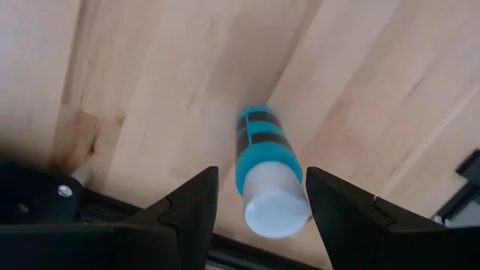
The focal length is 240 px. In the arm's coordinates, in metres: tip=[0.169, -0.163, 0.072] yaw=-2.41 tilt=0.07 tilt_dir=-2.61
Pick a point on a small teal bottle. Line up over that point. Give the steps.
Small teal bottle: pixel (262, 146)
Where the gripper would land: (264, 179)
Offset right in the picture: about 0.003 m
Offset up in the picture: about 0.006 m
Picture right, in the arm's axes = (cos(yaw), sin(yaw)) = (cos(-2.41), sin(-2.41)) = (-0.744, -0.668)
Picture up, in the arm's axes = (-sin(yaw), cos(yaw)) = (0.668, -0.744)
Move = offset right * picture right + offset up * picture up = 0.003 * (-0.744, -0.668) + 0.006 * (0.668, -0.744) = (0.002, -0.006) m
Goal = tip + move = (0.169, -0.163) + (0.002, -0.006) = (0.171, -0.169) m
Distance to move = sqrt(0.002^2 + (-0.006)^2) = 0.006 m
Lined up already (within 0.02 m)? 0.006 < 0.02, so yes
